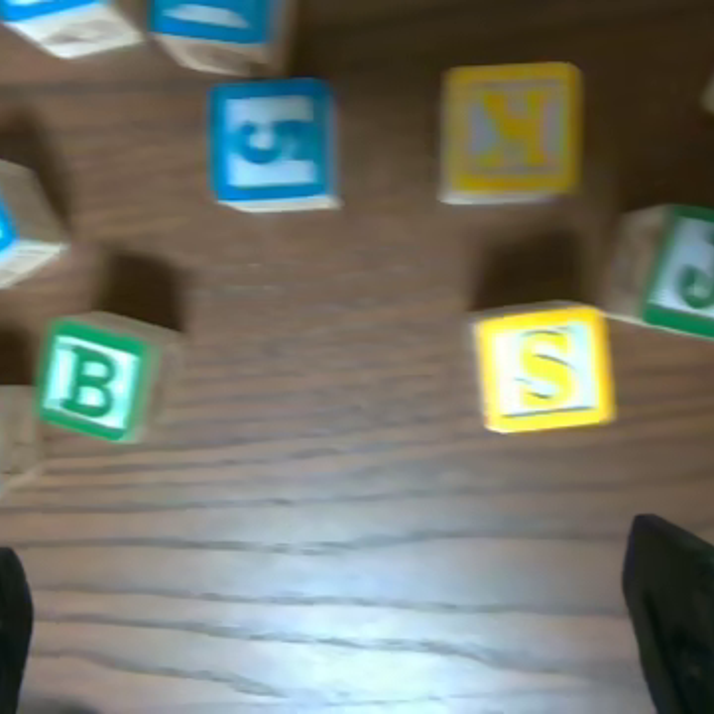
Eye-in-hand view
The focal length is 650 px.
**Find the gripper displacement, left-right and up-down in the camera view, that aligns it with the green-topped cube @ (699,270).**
right by 0.094 m, up by 0.025 m

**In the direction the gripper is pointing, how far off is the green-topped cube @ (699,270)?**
approx. 0.078 m

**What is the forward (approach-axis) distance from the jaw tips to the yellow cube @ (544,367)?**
approx. 0.075 m

